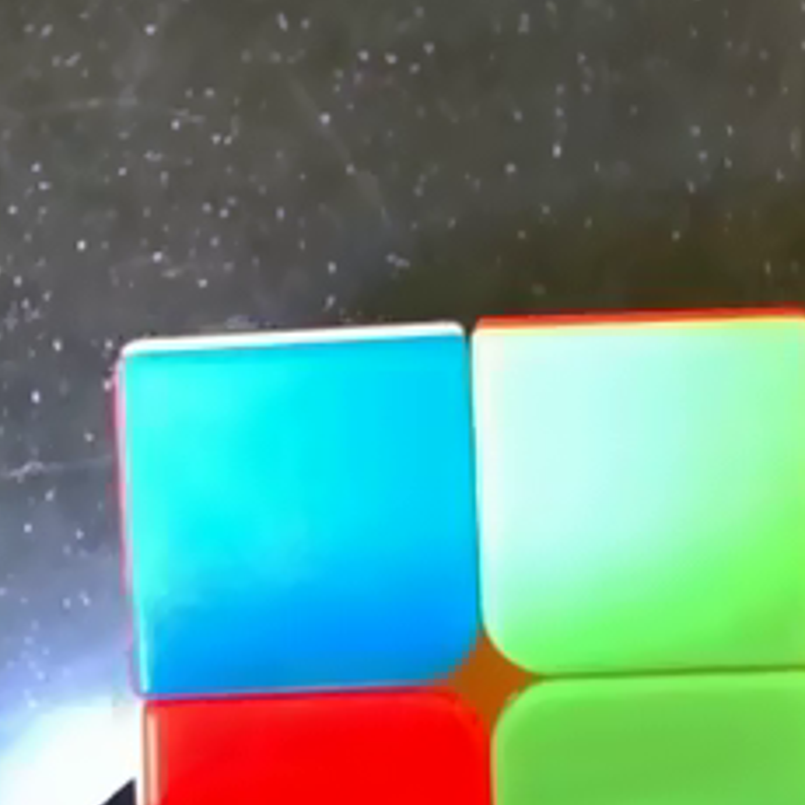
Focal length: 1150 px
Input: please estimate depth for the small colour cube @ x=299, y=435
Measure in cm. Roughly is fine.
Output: Looks like 8 centimeters.
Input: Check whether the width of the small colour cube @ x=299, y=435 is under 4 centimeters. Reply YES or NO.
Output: YES
